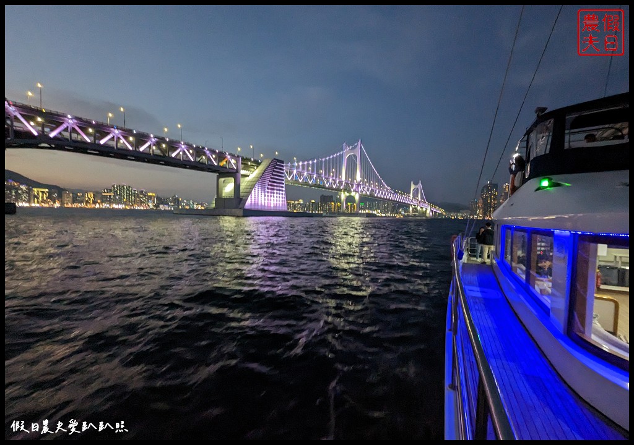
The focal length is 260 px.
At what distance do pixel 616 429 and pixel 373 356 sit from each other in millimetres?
2816

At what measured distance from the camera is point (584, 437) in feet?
7.65

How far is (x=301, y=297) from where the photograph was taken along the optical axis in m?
7.57

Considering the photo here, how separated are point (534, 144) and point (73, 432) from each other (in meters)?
8.16

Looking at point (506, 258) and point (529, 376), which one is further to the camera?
point (506, 258)

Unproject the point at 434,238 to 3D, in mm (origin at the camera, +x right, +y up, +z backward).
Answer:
(14289, -1913, -31469)

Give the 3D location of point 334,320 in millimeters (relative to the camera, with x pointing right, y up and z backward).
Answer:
(395, -2276, -6023)

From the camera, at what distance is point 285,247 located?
18.8 m

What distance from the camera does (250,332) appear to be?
536 cm

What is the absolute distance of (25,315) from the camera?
600 cm

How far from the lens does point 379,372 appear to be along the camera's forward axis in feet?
13.4

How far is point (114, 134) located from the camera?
59.5 m

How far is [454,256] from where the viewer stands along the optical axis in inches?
201

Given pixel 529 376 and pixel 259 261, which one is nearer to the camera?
pixel 529 376

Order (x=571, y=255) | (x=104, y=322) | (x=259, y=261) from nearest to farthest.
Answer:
(x=571, y=255), (x=104, y=322), (x=259, y=261)

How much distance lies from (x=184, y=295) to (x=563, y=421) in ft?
26.4

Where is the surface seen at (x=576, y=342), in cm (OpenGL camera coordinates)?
(287, -132, -287)

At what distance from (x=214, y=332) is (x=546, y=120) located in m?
7.13

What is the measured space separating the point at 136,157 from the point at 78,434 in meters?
76.4

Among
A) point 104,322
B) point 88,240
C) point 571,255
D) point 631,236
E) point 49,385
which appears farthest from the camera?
point 88,240

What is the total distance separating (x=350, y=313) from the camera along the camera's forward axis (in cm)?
643

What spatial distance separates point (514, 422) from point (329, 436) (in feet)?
6.39

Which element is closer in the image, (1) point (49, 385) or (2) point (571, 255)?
(2) point (571, 255)
